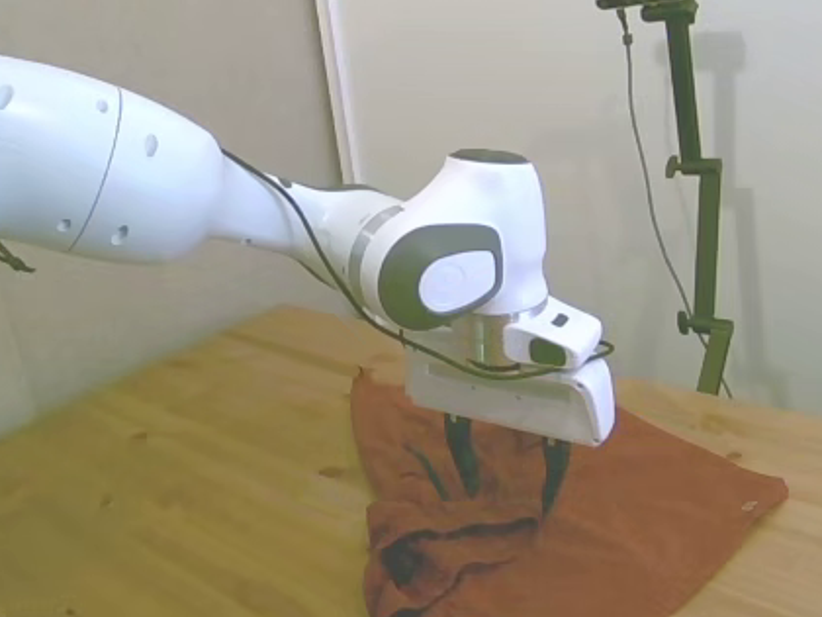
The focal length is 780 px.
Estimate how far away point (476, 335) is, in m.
0.66
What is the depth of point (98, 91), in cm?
46.0
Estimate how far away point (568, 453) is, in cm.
70.1
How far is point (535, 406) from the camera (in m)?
0.68
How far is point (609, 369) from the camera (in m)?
0.67
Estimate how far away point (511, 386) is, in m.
0.69
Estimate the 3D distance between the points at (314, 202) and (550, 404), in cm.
26.9
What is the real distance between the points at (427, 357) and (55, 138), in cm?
41.1
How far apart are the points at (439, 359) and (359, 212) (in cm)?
17.6
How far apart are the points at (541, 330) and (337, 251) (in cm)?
18.2
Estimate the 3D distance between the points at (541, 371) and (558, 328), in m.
0.04
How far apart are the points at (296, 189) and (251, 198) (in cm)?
4.6
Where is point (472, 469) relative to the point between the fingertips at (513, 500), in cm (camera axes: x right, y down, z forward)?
-3.9, -2.8, 0.8
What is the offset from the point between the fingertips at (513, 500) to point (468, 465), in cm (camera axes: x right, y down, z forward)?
-4.3, -3.3, 0.2
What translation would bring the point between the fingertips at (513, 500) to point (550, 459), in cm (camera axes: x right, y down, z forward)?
2.6, -5.6, -5.2
